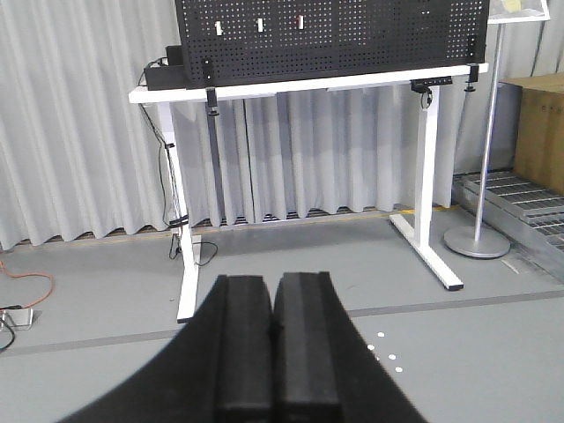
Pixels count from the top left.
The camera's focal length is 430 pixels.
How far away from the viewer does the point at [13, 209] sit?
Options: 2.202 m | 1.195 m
2.202 m
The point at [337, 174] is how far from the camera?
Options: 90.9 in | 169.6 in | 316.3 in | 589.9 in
90.9 in
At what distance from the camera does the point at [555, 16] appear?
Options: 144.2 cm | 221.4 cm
221.4 cm
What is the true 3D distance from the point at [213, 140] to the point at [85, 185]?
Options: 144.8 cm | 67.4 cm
67.4 cm
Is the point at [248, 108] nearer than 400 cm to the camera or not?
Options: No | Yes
Yes
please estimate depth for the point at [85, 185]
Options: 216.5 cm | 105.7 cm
216.5 cm
